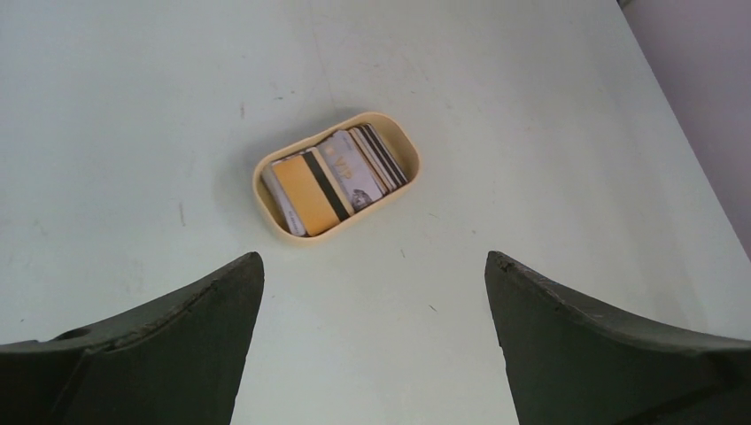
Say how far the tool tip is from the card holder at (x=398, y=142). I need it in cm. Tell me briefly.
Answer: The card holder is 32 cm away.
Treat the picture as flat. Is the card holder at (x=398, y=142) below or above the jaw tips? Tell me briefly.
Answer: In the picture, the card holder at (x=398, y=142) is above the jaw tips.
